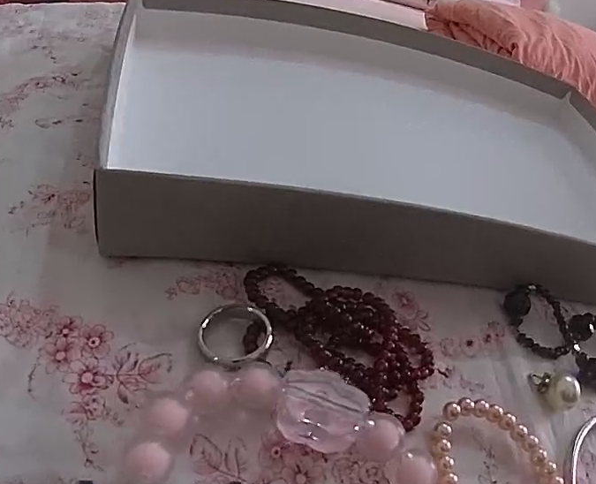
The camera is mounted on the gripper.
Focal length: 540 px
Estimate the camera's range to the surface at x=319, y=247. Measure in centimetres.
18.0
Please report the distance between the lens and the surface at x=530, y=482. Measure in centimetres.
14.8
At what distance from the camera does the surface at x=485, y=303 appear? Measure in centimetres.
20.2
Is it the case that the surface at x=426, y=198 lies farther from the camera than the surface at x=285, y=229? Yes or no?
yes
